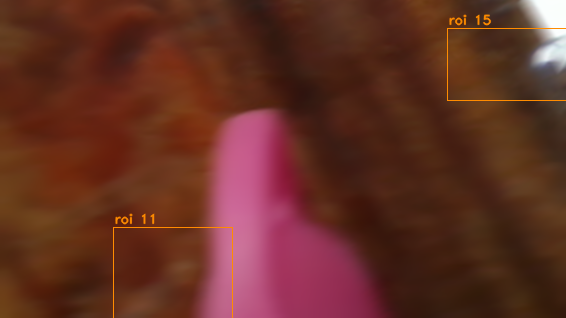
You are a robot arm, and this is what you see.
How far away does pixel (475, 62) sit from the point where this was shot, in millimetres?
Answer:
534 mm
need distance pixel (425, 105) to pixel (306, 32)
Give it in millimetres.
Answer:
90 mm
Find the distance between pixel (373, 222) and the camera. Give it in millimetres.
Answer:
530 mm
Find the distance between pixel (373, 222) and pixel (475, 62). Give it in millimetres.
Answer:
120 mm
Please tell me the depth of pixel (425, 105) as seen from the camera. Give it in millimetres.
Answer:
534 mm
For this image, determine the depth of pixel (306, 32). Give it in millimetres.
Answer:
545 mm
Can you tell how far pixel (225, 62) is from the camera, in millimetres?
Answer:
548 mm
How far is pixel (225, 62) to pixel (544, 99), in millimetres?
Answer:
203 mm
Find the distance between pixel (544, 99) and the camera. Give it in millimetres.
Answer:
528 mm
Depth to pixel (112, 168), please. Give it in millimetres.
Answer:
548 mm
